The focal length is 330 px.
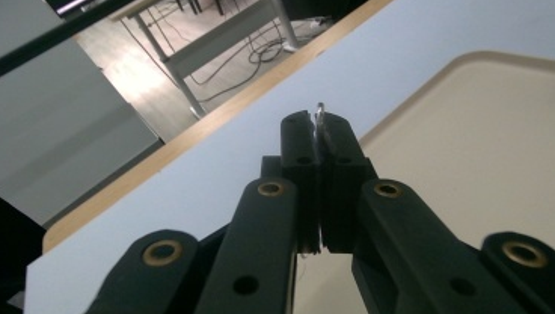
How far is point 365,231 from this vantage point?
0.263ft

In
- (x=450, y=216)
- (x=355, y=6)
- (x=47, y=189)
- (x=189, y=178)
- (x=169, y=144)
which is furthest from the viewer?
(x=355, y=6)

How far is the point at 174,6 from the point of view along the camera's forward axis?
399.0cm

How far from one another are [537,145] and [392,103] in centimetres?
15.5

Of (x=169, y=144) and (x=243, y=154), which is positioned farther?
(x=169, y=144)

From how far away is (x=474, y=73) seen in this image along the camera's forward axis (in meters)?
0.366

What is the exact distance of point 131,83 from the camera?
3042 mm

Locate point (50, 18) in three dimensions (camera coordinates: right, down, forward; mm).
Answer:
(-998, -609, 1451)

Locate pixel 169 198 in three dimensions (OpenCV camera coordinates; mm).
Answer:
(-139, 53, 430)

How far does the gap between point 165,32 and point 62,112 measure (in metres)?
2.217

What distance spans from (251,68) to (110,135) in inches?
42.09

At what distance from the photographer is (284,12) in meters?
2.122

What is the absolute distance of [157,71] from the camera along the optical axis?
301.1cm

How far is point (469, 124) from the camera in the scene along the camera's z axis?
0.317 m

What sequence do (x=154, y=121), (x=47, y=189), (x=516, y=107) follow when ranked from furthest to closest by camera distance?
(x=154, y=121)
(x=47, y=189)
(x=516, y=107)

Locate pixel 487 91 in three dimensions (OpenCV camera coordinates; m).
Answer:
(0.226, -0.070, 0.339)

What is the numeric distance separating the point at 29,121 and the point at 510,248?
188.3 centimetres

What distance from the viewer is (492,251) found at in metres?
0.060

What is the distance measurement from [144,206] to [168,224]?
0.217 ft

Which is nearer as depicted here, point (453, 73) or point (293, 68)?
point (453, 73)

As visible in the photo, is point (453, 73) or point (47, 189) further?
point (47, 189)

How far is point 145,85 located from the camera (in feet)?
9.404

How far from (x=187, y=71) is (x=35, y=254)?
1140 mm
